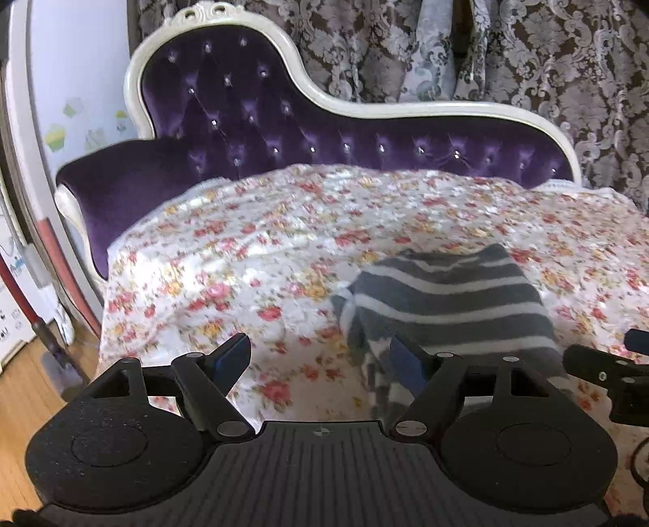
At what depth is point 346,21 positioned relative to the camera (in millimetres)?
617

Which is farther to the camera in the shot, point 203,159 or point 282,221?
point 203,159

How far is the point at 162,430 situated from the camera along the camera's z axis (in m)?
0.054

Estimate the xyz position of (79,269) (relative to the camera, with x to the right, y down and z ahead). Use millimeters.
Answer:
(-685, -3, 657)

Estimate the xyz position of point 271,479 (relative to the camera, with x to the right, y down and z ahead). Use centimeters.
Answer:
(-0.9, 3.9, 4.6)

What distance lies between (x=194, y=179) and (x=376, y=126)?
49.8 cm

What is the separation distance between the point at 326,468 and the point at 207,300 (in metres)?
0.302

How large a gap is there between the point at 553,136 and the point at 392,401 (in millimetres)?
841

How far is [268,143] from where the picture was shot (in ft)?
2.494

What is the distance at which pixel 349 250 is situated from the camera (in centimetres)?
40.4

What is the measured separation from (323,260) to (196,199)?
1.196ft

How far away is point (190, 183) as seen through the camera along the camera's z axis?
716mm

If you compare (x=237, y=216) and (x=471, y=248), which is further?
(x=237, y=216)

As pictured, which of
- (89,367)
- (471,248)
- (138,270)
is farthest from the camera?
(89,367)

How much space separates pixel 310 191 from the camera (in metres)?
0.579

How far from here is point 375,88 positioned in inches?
27.81

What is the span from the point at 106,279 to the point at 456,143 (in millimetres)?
894

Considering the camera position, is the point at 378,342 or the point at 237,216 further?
the point at 237,216

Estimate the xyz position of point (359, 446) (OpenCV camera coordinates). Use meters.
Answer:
(0.008, 0.037, 0.055)

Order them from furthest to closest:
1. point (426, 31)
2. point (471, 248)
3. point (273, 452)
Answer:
point (426, 31)
point (471, 248)
point (273, 452)

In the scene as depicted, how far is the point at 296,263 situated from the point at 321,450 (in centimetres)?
32.7

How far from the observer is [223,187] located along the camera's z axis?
632 millimetres

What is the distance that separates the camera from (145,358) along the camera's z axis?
22.1 centimetres
